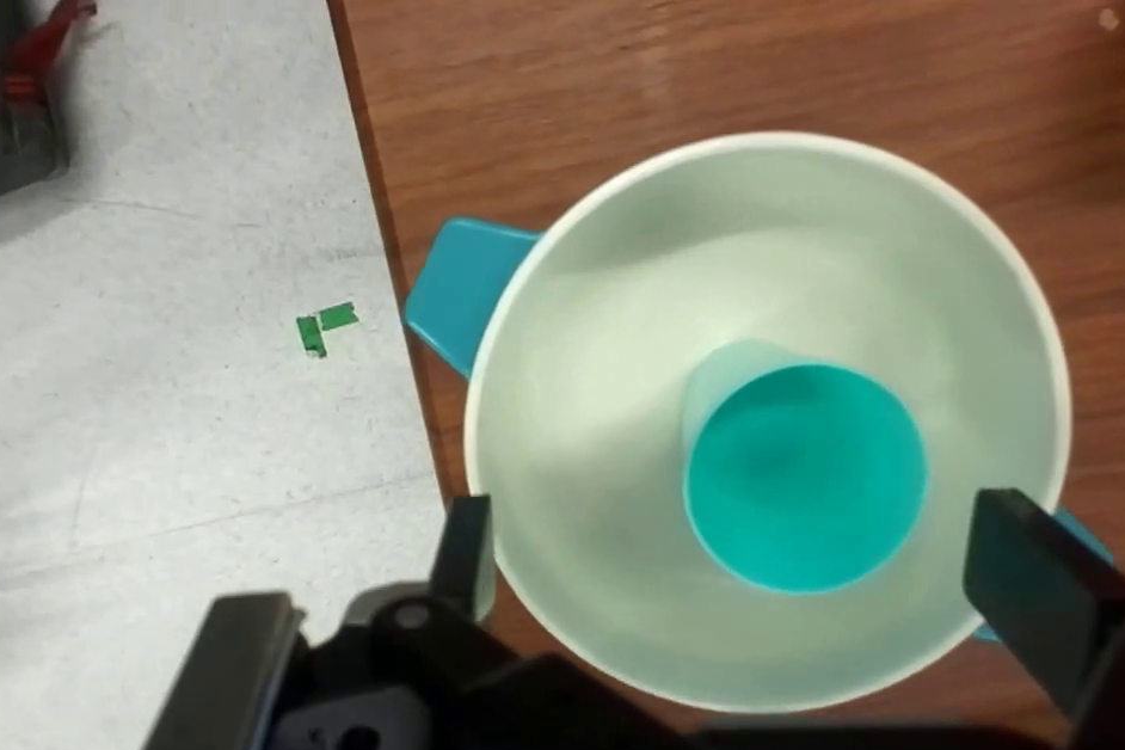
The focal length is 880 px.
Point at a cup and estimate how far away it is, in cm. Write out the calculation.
Position in the image: (804, 479)
Endpoints: (760, 587), (831, 365)
Apparent size = sqrt((831 - 760)**2 + (587 - 365)**2) = 233 px
Real size ~ 4.8 cm
Distance = focal length * real size / apparent size = 880 * 4.8 / 233 = 18.1 cm
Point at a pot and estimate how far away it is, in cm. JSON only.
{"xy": [590, 394], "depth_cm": 24.1}
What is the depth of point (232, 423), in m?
1.039
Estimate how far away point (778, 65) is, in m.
0.224
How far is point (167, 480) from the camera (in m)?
1.060
